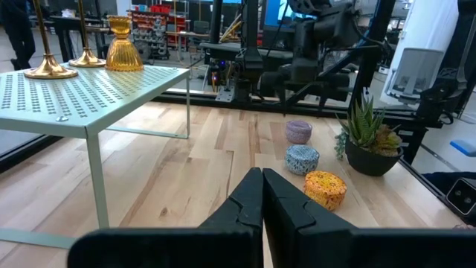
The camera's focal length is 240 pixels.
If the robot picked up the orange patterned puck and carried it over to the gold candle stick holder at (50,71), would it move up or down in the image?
Up.
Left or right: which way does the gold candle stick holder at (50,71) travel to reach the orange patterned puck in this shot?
Right.
